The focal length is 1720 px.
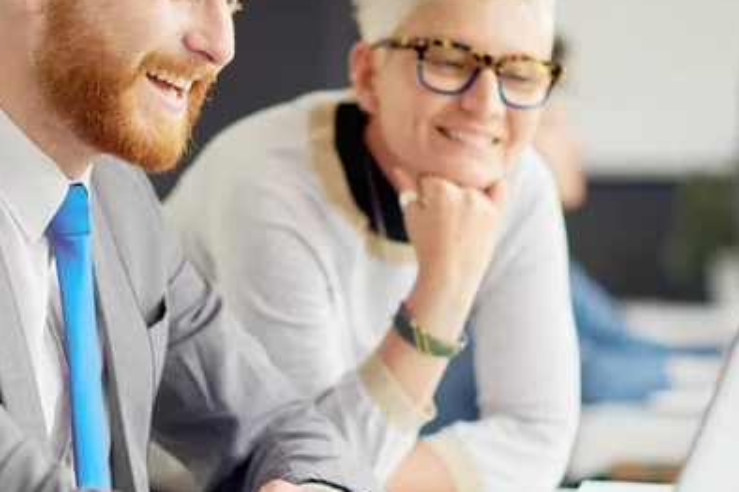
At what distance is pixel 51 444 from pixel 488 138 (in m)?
0.83

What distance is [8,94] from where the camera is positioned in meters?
1.66

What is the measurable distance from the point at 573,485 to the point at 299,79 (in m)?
4.37

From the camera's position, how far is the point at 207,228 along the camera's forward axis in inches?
93.4

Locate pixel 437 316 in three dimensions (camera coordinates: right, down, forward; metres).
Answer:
(0.08, 0.09, 2.09)

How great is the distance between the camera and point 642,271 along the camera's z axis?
825 cm

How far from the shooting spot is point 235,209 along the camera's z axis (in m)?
2.28

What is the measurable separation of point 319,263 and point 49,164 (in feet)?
2.20

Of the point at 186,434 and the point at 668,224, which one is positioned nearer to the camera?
the point at 186,434

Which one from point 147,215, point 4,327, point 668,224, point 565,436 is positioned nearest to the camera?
point 4,327

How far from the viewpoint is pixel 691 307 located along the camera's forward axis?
321 inches

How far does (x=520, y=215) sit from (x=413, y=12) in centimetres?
33

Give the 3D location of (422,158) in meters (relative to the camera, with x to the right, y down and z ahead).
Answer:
(0.07, -0.12, 2.27)

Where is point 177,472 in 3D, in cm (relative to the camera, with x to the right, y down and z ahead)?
(-24, 28, 214)

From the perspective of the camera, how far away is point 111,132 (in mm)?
1651

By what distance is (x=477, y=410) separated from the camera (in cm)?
266

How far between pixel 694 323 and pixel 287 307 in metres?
4.68

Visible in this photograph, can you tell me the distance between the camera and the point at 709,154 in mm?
8161

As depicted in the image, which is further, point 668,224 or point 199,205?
point 668,224

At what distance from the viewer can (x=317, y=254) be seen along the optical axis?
227cm

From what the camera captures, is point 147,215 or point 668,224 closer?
point 147,215

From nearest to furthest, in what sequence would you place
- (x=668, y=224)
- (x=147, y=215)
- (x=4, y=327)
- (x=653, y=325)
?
(x=4, y=327), (x=147, y=215), (x=653, y=325), (x=668, y=224)

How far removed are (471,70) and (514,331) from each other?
36 centimetres
